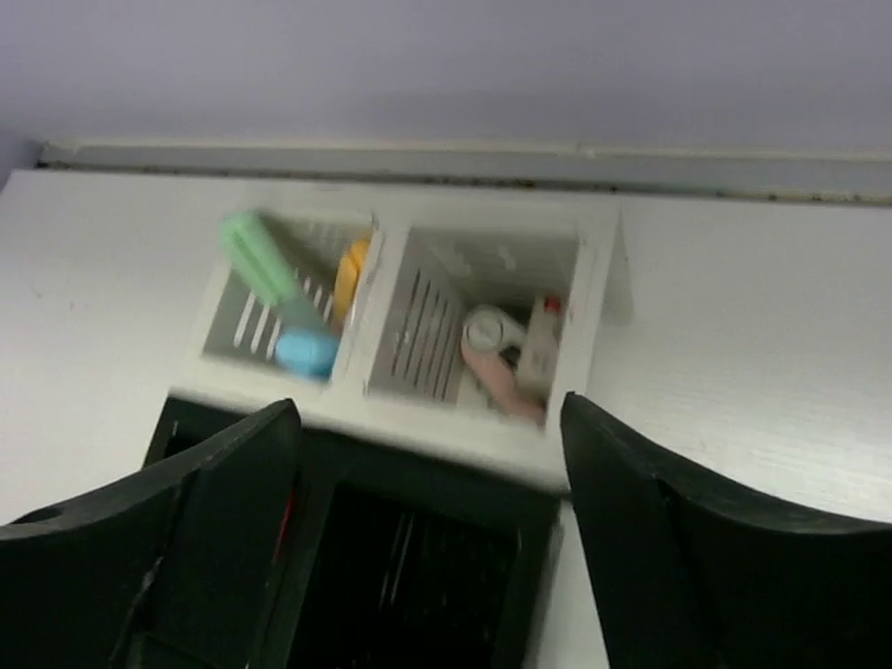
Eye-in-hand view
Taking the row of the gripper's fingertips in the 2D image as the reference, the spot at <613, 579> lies below it.
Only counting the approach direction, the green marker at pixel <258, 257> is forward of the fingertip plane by 11.0 centimetres.
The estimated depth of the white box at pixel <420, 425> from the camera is 20.9 centimetres.
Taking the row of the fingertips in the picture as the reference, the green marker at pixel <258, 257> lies above it.
